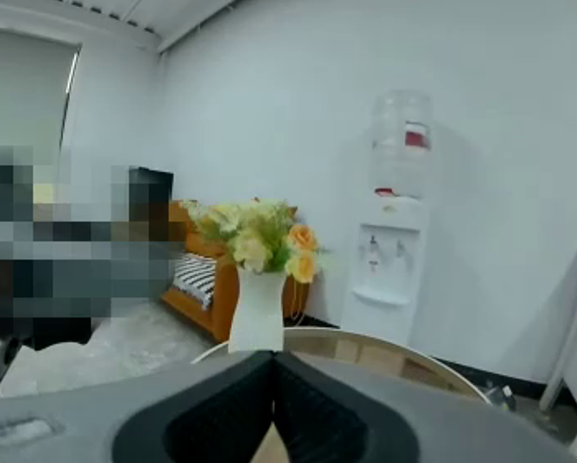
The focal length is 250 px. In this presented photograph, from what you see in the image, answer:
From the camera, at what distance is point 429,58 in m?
1.084

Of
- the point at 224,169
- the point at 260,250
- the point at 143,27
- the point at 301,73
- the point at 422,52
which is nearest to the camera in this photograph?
the point at 260,250

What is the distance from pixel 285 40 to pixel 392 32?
0.846 m

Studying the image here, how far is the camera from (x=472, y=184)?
1025 mm

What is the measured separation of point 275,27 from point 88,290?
2.329m

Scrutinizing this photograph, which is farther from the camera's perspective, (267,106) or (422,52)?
(267,106)

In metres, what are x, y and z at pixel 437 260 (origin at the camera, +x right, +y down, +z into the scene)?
(0.735, 0.146, 1.135)

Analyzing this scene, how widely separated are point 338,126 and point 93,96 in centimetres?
285.6

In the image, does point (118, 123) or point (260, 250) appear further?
point (118, 123)

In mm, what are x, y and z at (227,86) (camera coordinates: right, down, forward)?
(-547, -1313, 2021)

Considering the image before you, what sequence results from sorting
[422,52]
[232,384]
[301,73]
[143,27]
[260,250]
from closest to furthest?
[232,384], [260,250], [422,52], [301,73], [143,27]

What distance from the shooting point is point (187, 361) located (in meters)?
1.101

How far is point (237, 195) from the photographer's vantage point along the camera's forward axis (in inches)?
77.35

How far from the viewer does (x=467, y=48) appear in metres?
0.959

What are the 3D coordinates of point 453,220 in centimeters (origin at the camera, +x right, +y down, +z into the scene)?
(79.6, -4.8, 108.4)

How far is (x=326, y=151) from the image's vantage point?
1495mm

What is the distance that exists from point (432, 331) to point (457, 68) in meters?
1.357

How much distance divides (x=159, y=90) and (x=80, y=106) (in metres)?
1.038

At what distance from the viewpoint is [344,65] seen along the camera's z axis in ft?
4.537

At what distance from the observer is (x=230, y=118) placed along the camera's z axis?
1.997 m

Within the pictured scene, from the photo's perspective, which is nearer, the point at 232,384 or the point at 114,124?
the point at 232,384

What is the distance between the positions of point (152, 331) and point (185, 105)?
2.280 m

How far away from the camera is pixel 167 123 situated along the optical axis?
104.07 inches
